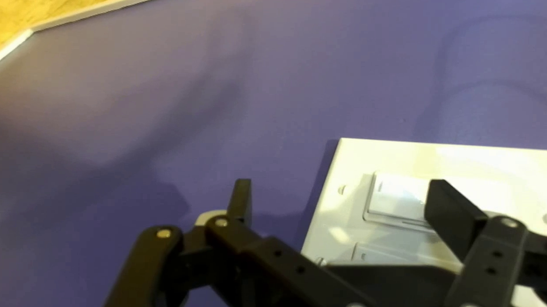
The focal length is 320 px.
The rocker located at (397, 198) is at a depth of 17.1 cm.
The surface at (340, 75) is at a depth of 26.9 cm.
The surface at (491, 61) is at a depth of 21.5 cm.
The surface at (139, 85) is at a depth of 41.4 cm.
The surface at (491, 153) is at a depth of 17.0 cm.
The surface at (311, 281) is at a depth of 7.9 cm.
